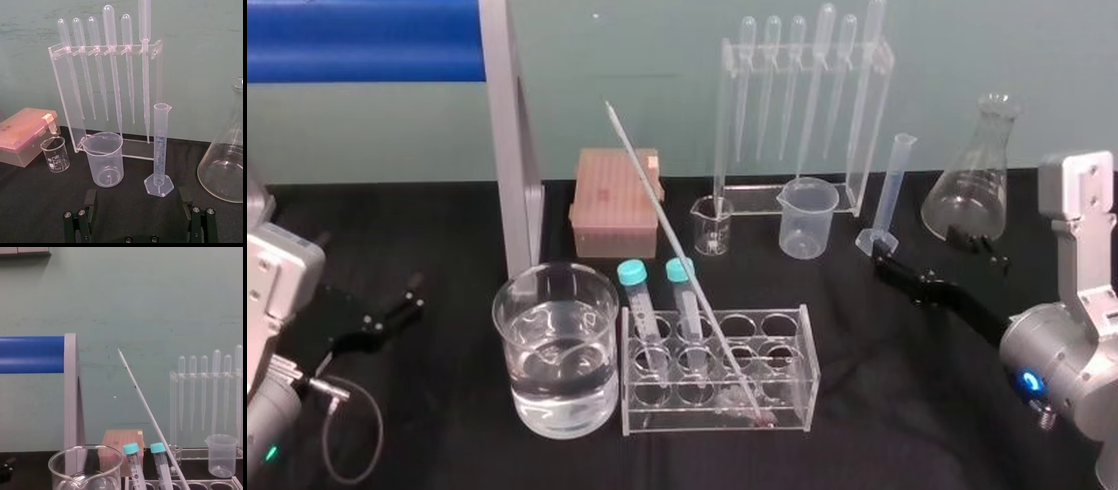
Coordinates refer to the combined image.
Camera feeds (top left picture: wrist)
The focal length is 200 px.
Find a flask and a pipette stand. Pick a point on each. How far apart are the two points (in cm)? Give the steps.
Flask: pixel (232, 162), depth ≈ 26.4 cm
Pipette stand: pixel (73, 93), depth ≈ 33.1 cm
Difference across the image ≈ 25.1 cm
Depth difference = 33.1 − 26.4 = 6.7 cm
Distance = √(difference across the image² + depth difference²) = √(25.1² + 6.7²) = 26.0 cm
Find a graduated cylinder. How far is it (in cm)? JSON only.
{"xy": [160, 147], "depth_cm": 25.2}
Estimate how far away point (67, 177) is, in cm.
32.4
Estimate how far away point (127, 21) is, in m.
0.246
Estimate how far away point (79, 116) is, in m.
0.358
